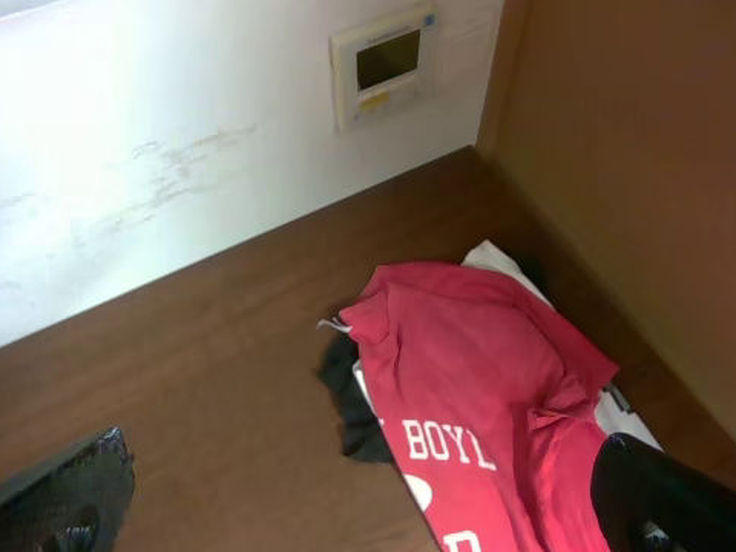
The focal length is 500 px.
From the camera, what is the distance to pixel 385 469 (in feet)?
1.788

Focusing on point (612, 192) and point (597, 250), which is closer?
point (612, 192)

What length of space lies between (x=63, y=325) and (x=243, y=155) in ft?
1.071

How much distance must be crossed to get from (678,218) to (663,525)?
21.49 inches

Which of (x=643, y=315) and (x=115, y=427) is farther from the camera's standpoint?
(x=643, y=315)

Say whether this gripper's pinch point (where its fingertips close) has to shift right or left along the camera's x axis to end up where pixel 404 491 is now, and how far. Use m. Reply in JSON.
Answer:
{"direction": "right", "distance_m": 0.040}

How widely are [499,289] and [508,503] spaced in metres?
0.250

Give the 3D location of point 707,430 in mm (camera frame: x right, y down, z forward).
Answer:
(388, 176, 570)

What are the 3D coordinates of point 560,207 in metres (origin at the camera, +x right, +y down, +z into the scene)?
(0.267, -0.095, 0.692)

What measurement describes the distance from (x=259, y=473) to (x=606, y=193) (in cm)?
52.1

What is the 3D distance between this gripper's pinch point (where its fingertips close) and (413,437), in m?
0.468

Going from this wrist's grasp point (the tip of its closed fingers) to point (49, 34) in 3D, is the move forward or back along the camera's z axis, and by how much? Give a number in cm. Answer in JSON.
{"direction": "forward", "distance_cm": 28.0}

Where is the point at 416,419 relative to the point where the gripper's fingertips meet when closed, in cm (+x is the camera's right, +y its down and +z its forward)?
(5.4, 12.2, 45.1)

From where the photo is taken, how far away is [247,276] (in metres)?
0.670

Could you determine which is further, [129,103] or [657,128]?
[657,128]

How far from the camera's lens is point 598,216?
633 mm

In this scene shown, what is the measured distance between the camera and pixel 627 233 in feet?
1.971

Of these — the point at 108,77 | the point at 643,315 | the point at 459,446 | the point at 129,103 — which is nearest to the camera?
the point at 108,77

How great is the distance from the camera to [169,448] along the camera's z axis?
1.825 ft

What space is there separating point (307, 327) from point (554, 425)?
30.7 centimetres

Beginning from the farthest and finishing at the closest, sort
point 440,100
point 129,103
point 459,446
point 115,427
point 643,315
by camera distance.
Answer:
point 440,100, point 643,315, point 115,427, point 459,446, point 129,103

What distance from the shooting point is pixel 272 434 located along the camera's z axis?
1.851ft

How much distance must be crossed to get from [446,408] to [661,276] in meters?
0.293

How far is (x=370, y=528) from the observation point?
0.516 meters

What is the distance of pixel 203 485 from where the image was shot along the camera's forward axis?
536 mm

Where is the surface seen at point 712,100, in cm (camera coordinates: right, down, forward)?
(31.1, -15.9, 45.0)

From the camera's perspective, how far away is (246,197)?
631mm
